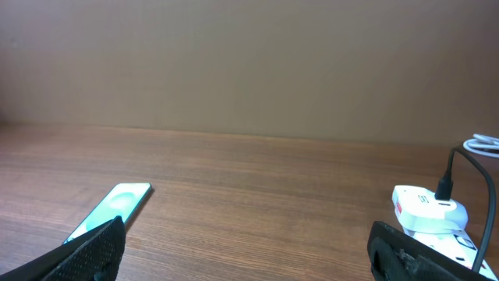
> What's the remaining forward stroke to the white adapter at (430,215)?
About 157 mm.
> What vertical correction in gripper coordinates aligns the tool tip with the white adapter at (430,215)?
Down: 130 mm.
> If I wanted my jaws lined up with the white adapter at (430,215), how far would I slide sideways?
Right: 212 mm.
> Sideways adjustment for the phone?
Left: 205 mm.
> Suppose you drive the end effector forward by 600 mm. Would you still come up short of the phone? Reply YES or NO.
NO.
